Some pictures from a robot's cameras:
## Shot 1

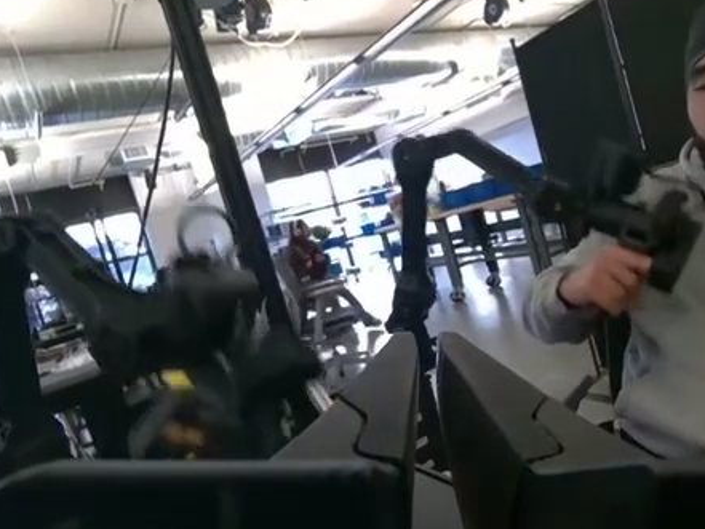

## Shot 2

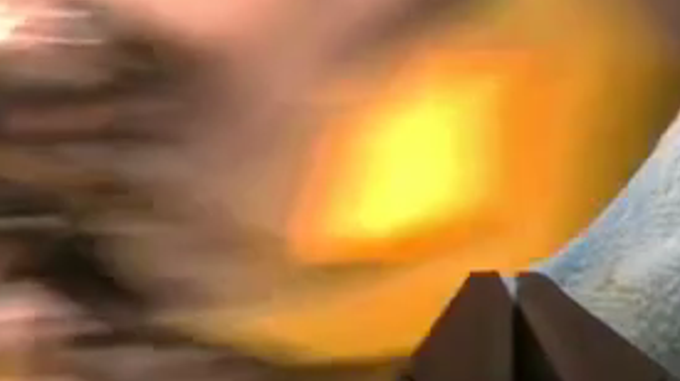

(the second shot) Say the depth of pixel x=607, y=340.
about 0.08 m

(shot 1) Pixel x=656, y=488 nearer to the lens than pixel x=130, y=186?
yes

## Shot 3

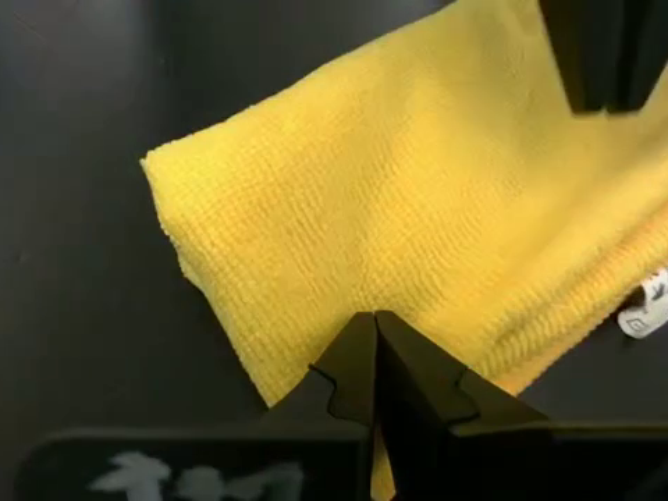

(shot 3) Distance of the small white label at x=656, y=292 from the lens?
about 0.12 m

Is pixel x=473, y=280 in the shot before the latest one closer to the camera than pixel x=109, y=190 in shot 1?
yes

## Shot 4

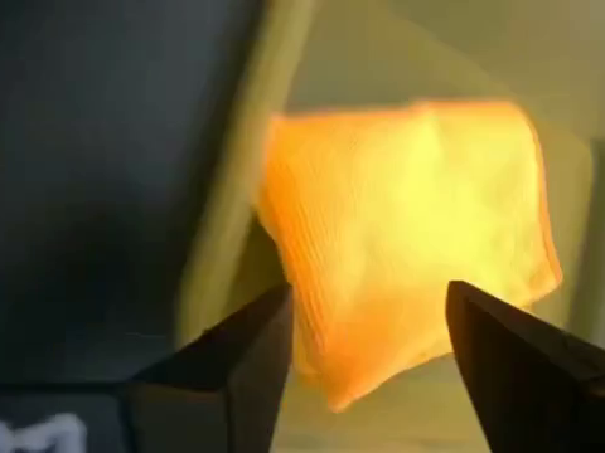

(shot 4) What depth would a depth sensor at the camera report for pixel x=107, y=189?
about 0.14 m

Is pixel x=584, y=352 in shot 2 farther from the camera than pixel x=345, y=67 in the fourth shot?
no

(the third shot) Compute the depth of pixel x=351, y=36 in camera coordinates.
about 0.18 m

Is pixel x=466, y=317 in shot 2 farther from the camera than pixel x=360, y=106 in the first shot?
no

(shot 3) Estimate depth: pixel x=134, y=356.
about 0.11 m

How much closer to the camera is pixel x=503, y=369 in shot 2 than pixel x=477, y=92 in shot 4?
0.14 m

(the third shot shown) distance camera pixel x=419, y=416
about 0.07 m

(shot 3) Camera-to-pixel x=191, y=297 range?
about 0.12 m

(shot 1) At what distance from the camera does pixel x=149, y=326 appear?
about 0.43 m

